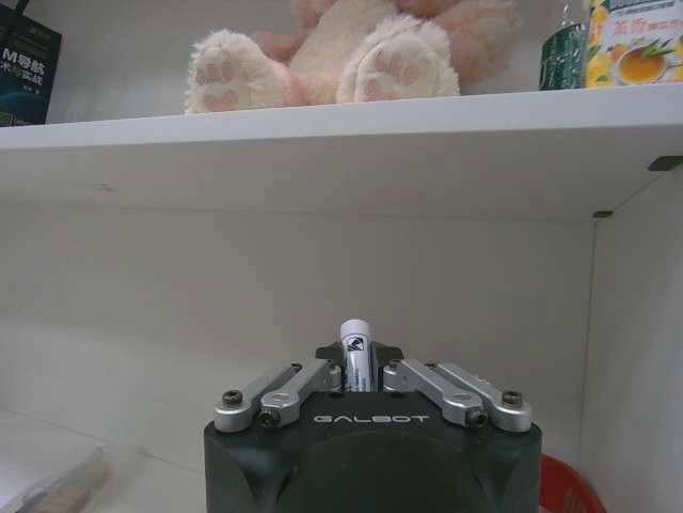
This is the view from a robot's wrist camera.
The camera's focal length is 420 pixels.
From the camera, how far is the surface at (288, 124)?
233 millimetres

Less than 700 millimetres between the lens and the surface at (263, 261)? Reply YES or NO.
YES

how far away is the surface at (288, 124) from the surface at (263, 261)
291 millimetres

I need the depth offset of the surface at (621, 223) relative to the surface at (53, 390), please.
-317 millimetres

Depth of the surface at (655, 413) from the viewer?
210 millimetres

